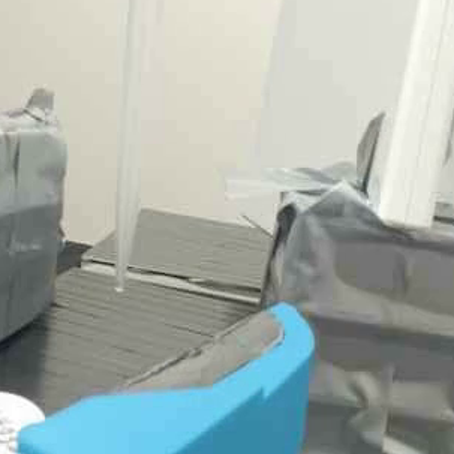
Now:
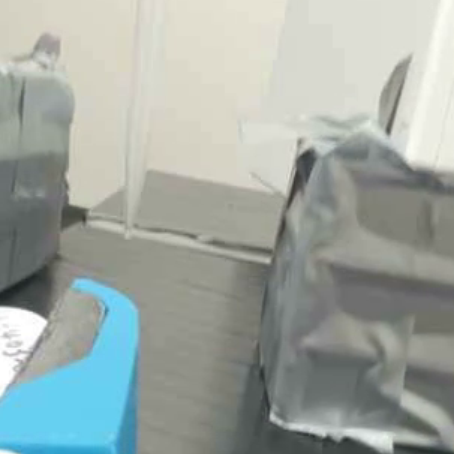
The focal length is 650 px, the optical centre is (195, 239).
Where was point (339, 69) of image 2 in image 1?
[321, 118]
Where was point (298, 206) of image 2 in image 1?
[281, 257]
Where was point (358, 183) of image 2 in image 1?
[335, 239]
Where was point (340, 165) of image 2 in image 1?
[318, 222]
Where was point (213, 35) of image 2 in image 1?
[204, 74]
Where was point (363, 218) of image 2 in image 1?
[341, 272]
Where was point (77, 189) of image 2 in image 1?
[72, 226]
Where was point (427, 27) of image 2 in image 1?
[396, 92]
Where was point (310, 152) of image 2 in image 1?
[291, 206]
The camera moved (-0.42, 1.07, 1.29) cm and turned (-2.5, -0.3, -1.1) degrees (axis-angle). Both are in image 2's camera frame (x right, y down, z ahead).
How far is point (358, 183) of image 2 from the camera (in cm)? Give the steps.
In image 1: (335, 239)
Lens distortion: small
Without the rotation = (335, 239) rotated by (2.5, 0.3, 1.1) degrees = (339, 213)
Shift in y = 213 - 183 = 30 px
Pixels from centre = 213 - 239 = -26 px
Depth = (focal length * move down - pixels from centre * move ahead) / shift = (650 * 1.07 - (-26) * 1.29) / 30 = (695.5 - (-33.54)) / 30 = 729.04 / 30 = 24.3 cm
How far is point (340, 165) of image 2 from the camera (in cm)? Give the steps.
In image 1: (318, 222)
Lens distortion: small
Without the rotation = (318, 222) rotated by (2.5, 0.3, 1.1) degrees = (322, 196)
Shift in y = 196 - 165 = 31 px
Pixels from centre = 196 - 239 = -43 px
Depth = (focal length * move down - pixels from centre * move ahead) / shift = (650 * 1.07 - (-43) * 1.29) / 31 = (695.5 - (-55.47)) / 31 = 750.97 / 31 = 24.2 cm
